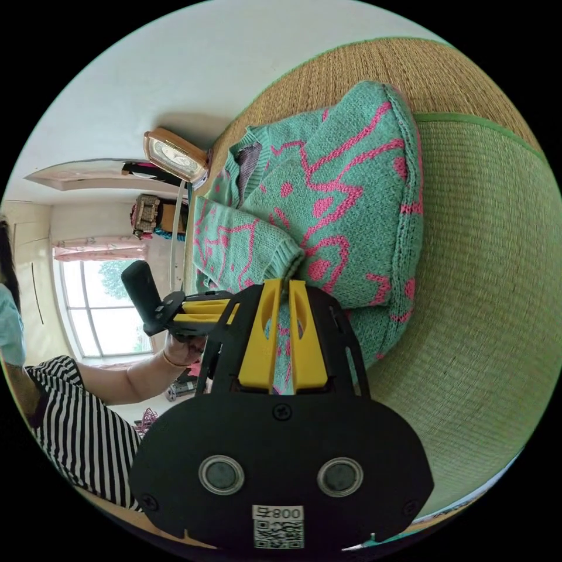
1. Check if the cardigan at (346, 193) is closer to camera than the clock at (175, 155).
yes
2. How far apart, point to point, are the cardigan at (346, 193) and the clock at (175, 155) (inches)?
31.6 in
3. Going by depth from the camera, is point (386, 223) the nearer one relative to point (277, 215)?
yes
